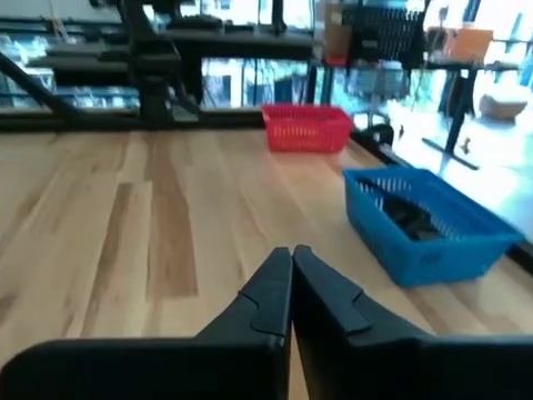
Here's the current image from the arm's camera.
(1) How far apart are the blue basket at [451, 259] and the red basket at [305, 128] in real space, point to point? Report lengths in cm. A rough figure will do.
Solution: Approx. 34 cm.
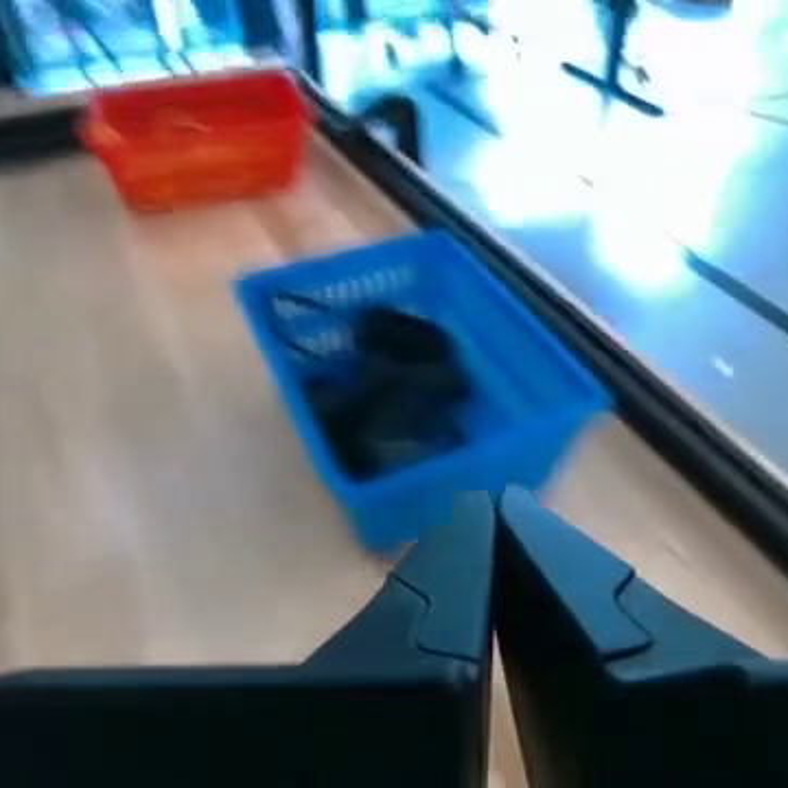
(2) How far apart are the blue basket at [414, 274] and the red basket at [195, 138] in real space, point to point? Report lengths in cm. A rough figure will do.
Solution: Approx. 22 cm.
